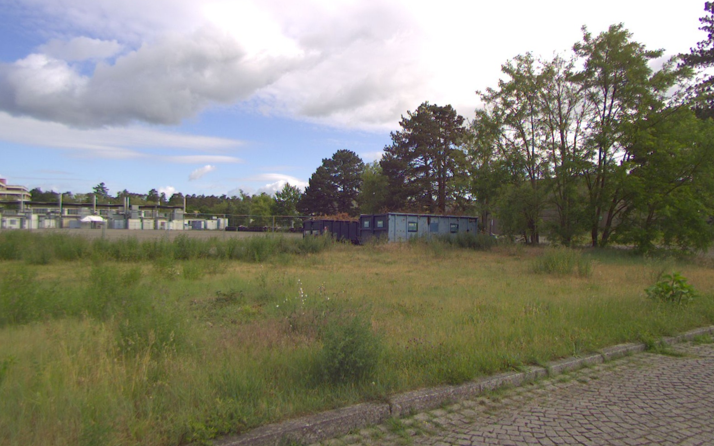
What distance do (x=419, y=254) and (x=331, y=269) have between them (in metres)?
5.38

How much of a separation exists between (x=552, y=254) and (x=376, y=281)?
643cm

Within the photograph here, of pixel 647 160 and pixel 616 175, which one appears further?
pixel 647 160

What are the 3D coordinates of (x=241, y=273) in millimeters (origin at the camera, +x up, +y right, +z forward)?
(-1328, -3123, 11993)

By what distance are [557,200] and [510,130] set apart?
6008 millimetres

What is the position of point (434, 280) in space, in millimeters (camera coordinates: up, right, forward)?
(-1313, 1850, 10590)

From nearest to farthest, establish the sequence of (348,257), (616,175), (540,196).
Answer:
(348,257) → (616,175) → (540,196)

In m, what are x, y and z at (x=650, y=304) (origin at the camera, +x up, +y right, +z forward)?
(-1.29, 4.83, 7.35)

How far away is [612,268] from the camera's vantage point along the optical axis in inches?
562

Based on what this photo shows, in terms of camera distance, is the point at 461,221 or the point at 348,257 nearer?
the point at 348,257

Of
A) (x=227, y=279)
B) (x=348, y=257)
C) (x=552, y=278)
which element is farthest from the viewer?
(x=348, y=257)

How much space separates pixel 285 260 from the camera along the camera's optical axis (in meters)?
14.2

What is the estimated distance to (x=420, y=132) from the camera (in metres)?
60.7

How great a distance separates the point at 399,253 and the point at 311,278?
25.1 ft

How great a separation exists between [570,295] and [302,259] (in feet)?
30.6

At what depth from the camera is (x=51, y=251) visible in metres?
13.3

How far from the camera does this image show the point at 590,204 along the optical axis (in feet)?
64.0

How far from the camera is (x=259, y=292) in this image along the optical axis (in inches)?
344

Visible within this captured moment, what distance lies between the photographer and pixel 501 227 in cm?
2477

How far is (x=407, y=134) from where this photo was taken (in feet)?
202

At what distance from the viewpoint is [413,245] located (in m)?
19.6

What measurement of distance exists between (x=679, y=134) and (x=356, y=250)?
13.7 metres

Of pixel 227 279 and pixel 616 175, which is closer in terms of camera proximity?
pixel 227 279
